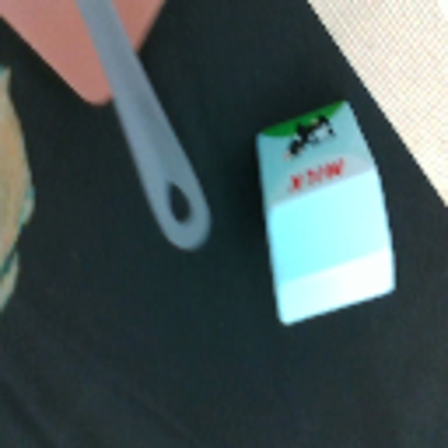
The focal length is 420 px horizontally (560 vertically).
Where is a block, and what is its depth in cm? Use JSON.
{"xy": [323, 218], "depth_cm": 19.5}
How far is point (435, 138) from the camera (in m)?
0.218
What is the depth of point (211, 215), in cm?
23.3
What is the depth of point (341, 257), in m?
0.194
